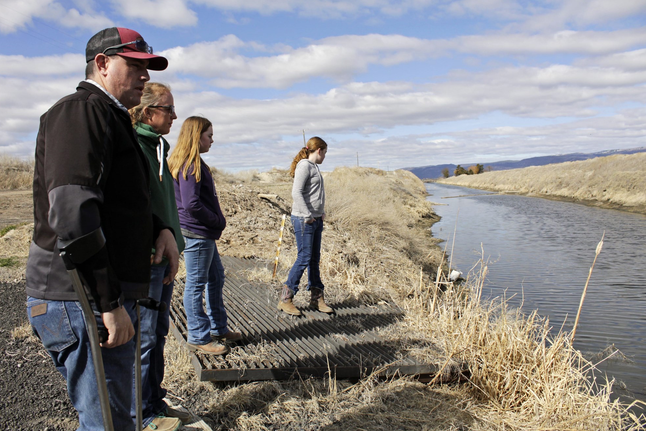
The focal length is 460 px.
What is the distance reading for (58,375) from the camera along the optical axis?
12.2 feet

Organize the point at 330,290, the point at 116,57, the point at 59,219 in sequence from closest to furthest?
1. the point at 59,219
2. the point at 116,57
3. the point at 330,290

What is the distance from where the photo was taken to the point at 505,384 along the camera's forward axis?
4.32 m

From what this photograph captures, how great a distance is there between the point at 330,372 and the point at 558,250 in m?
13.1

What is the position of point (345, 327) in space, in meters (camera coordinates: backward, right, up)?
(-5.18, 0.26, -1.27)

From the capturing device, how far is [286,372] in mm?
3819

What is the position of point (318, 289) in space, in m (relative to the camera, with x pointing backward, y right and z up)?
(-5.27, -0.06, -0.86)

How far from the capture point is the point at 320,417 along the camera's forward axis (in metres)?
3.47

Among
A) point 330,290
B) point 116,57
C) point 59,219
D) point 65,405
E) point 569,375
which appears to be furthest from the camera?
point 330,290

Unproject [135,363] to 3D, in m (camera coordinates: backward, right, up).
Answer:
(-2.09, -0.86, -0.68)

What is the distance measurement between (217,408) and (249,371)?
0.40 m

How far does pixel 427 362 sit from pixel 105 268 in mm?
3549

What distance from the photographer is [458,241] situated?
655 inches

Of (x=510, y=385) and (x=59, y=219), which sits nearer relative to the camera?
(x=59, y=219)

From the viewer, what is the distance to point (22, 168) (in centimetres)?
1767

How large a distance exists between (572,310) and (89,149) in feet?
29.7

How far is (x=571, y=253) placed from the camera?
14170mm

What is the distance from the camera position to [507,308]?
8523 millimetres

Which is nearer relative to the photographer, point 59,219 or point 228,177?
point 59,219

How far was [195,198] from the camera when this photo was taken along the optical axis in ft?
11.4

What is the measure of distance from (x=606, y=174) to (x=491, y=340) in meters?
35.1

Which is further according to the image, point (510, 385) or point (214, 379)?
point (510, 385)

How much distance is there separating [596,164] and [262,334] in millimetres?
42702
